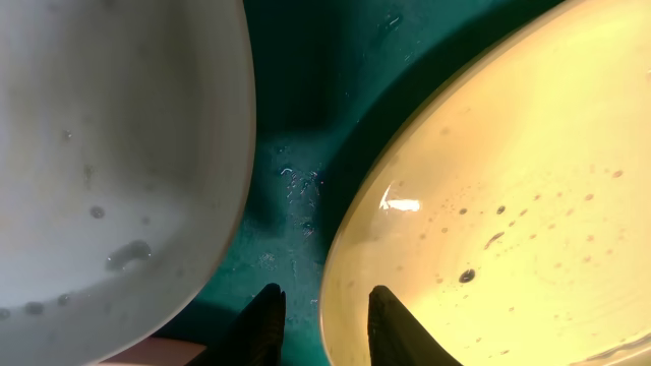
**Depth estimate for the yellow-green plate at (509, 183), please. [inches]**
3.8 inches

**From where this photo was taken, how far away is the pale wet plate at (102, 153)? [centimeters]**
8.4 centimeters

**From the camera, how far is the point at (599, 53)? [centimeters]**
8.1 centimeters

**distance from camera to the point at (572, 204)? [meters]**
0.104 meters

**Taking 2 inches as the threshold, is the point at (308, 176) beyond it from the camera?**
Yes

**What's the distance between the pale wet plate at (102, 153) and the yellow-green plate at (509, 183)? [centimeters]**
11.3 centimeters

